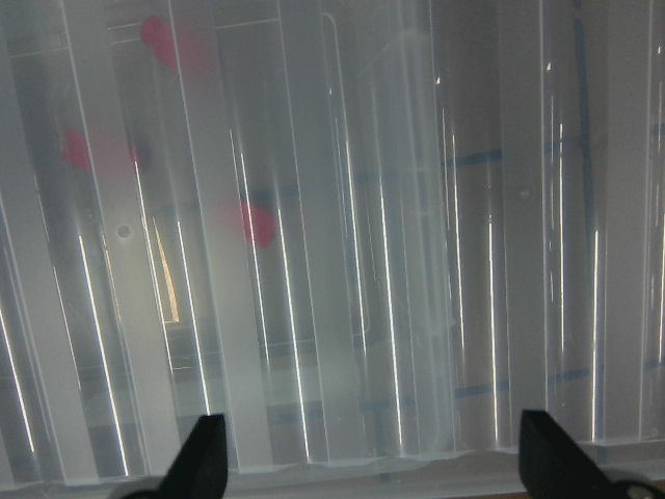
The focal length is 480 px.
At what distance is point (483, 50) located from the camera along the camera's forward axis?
275mm

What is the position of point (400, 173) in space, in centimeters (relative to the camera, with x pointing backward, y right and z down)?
(-29.1, 3.7, -4.4)

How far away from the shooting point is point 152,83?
28.1 cm

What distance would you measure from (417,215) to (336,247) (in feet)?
0.18

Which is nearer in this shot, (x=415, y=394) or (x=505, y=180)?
(x=505, y=180)

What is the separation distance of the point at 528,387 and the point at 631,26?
0.743 ft

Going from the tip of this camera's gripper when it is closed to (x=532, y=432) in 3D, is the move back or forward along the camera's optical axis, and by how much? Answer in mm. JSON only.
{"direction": "back", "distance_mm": 24}

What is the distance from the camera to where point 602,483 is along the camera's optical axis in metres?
0.11

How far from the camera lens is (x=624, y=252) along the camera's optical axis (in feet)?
0.97

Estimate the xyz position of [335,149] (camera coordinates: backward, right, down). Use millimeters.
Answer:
(-288, -2, -58)

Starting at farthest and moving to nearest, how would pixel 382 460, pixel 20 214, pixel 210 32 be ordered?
pixel 382 460 → pixel 20 214 → pixel 210 32

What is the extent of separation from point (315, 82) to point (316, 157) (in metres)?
0.04

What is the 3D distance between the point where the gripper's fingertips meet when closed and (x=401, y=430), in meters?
0.18

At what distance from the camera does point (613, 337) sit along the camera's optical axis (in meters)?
0.31

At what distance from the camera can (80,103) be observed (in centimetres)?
28.4

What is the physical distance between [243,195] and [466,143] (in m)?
0.14

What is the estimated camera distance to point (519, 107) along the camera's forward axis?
0.923ft

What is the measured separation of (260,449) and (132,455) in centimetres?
8.8

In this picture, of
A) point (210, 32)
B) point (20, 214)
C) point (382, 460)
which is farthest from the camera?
point (382, 460)

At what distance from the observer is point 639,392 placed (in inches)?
12.41

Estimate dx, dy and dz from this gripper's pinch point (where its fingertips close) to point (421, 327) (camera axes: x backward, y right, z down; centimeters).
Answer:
(-15.1, 4.2, -0.7)

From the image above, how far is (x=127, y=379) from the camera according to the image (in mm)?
318

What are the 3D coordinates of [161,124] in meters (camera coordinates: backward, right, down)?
(-0.285, -0.105, -0.073)

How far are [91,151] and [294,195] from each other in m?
0.12

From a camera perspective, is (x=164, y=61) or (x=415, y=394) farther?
(x=415, y=394)

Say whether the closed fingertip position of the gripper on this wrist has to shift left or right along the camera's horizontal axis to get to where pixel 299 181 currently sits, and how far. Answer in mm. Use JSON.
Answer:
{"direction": "left", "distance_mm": 35}

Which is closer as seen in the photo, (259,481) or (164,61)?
(164,61)
